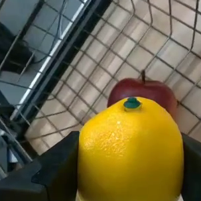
1. Range to point (x=181, y=111)?
[A] 40 millimetres
[B] 131 millimetres
[C] 236 millimetres
[D] 73 millimetres
C
2. For this image, determine the depth of the yellow lemon @ (x=130, y=156).
[A] 26 millimetres
[B] 80 millimetres
[C] 139 millimetres
[D] 46 millimetres
B
3. Report the depth difference of point (x=39, y=139) with respect to point (x=122, y=183).
[A] 419 millimetres
[B] 250 millimetres
B
4. What distance is there between the yellow lemon @ (x=130, y=156) and point (x=128, y=120), in millimetres?
14 millimetres
5. Estimate the true distance between point (x=107, y=170) and point (x=154, y=178).
[A] 18 millimetres
[B] 31 millimetres
A
6. How far away from the viewer does point (x=128, y=120) sit?
[A] 85 millimetres
[B] 147 millimetres
[C] 252 millimetres
A
7. Quick one: depth of point (x=155, y=87)?
[A] 54 millimetres
[B] 104 millimetres
[C] 28 millimetres
[D] 199 millimetres
D
8. Estimate how far from the lens point (x=154, y=178) is.
[A] 80 millimetres
[B] 134 millimetres
A
